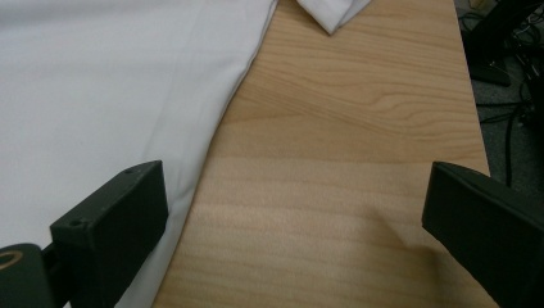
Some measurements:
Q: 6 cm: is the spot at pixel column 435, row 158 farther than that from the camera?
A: yes
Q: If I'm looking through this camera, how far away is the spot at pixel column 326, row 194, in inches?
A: 4.4 in
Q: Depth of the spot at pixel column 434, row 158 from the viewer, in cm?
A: 12.5 cm
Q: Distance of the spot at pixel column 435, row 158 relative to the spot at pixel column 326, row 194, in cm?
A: 5.6 cm
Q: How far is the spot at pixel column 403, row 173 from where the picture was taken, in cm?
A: 12.0 cm
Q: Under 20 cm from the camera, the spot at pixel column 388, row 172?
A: yes
